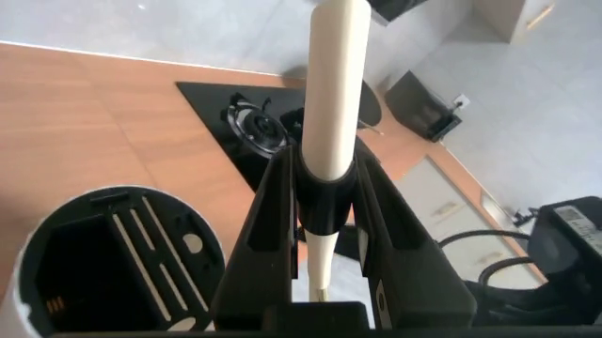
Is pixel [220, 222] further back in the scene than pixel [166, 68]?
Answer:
No
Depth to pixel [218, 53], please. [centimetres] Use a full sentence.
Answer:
In this image, the depth of pixel [218, 53] is roughly 86.3 cm.
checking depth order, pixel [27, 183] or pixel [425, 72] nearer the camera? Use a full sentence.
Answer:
The nearer to the camera, of pixel [27, 183] and pixel [425, 72], is pixel [27, 183].
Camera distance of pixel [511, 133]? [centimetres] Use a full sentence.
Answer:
Relative to the camera, pixel [511, 133] sits at a depth of 169.8 cm.
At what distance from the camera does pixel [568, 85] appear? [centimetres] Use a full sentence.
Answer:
The photo places pixel [568, 85] at a depth of 149.6 cm.
